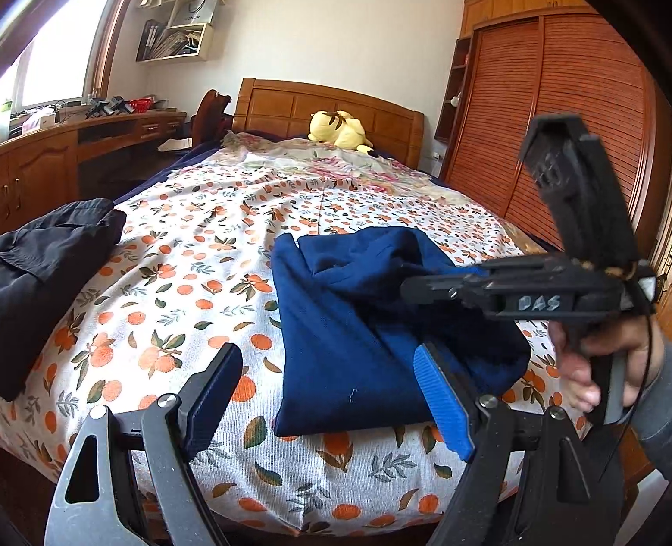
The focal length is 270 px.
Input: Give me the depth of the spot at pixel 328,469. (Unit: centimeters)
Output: ~14.1 centimeters
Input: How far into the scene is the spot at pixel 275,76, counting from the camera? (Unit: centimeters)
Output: ~155.6 centimeters
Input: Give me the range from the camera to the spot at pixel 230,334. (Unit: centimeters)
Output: ~22.6 centimeters
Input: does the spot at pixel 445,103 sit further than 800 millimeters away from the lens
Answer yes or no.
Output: Yes
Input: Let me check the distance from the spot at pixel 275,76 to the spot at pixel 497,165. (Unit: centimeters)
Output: ~164.3 centimeters
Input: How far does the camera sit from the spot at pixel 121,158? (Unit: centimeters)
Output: ~99.1 centimeters
